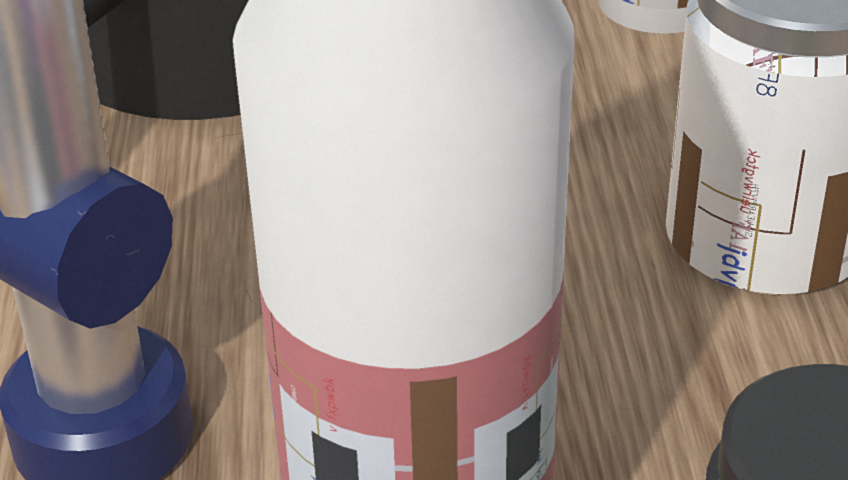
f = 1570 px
How far into the scene is point (667, 209), counting from the camera?
=> 702 millimetres
What is the depth value of point (514, 169)?
=> 392 millimetres
Range to point (446, 27)?
=> 369 millimetres
At what distance from the camera does point (541, 108) appear?
=> 388 millimetres
checking depth order, point (352, 445) or point (91, 308) nearer the camera?
=> Point (352, 445)
Find the distance between point (564, 121) and the camera.
=> 405 millimetres
